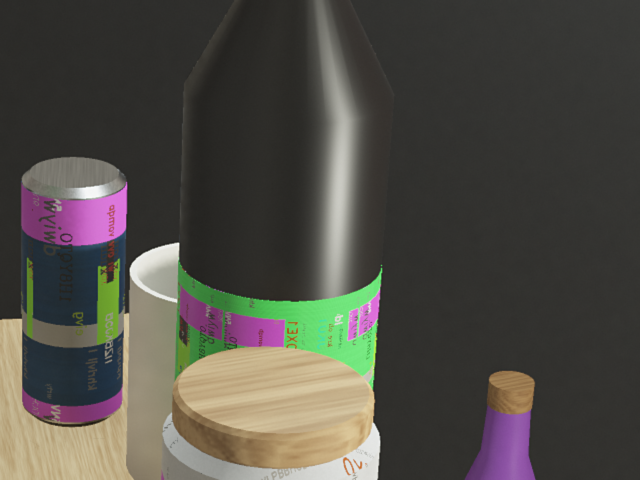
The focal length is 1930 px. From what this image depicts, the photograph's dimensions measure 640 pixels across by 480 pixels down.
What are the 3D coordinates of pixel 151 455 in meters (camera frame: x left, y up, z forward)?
(0.083, -0.106, 0.948)

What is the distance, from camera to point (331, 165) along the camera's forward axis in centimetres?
77.9

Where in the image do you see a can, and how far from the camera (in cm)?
(73, 290), 97.8 cm

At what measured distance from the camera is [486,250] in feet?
5.094

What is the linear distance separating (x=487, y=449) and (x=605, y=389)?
11.48 inches

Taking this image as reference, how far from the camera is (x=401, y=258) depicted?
1.586 metres

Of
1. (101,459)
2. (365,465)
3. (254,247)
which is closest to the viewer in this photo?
(365,465)

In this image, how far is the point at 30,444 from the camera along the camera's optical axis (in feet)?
3.258

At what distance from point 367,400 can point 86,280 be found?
276 millimetres

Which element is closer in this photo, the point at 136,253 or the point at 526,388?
the point at 526,388

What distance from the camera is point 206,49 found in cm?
79.8

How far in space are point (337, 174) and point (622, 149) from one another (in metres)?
0.732

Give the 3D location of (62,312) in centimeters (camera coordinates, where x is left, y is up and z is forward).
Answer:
(13.1, -3.7, 98.3)

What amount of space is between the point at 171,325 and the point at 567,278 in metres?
0.671

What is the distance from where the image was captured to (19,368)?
107.3cm

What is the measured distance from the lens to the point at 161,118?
5.366ft

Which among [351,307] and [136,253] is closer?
[351,307]

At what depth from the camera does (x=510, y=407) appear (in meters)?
1.266
